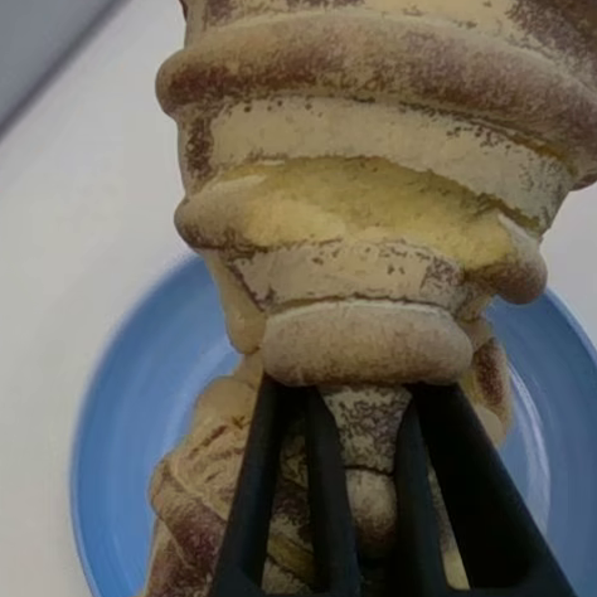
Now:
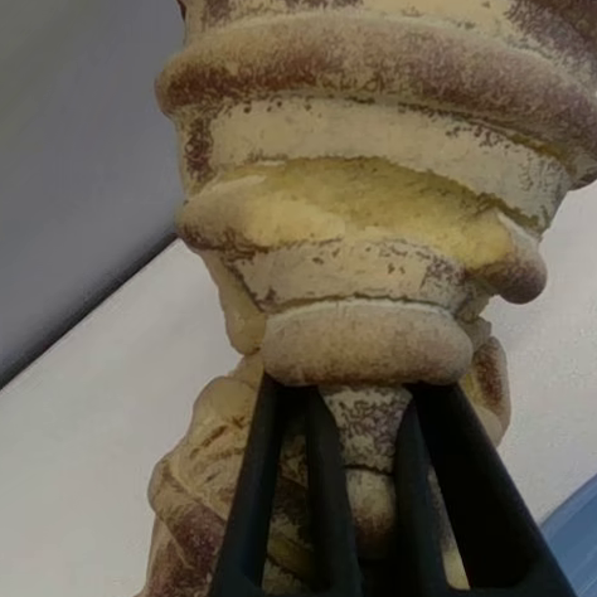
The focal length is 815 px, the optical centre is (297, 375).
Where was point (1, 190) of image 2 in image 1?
out of view
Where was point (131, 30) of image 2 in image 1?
out of view
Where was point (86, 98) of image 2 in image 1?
out of view
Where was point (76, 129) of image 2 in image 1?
out of view
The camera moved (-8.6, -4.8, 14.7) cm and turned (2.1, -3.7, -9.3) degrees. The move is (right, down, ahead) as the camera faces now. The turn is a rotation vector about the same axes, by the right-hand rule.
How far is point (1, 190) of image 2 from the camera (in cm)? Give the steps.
Same point in image 1: out of view, so can't triangulate
Depth by eye ≈ 15.5 cm
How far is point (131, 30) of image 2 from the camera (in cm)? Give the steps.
Same point in image 1: out of view, so can't triangulate
Depth by eye ≈ 14.7 cm
